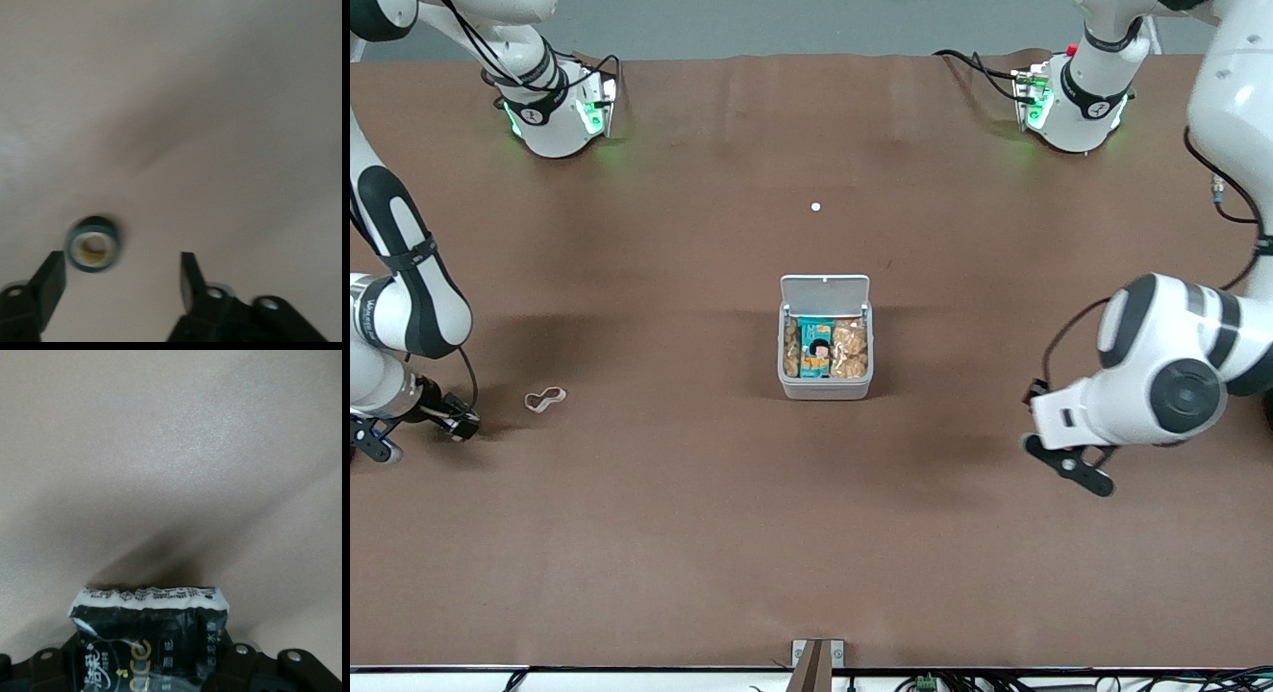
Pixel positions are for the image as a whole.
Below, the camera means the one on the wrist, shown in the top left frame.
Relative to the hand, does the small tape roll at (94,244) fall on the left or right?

left

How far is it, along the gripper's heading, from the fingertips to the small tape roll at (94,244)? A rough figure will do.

~5 in

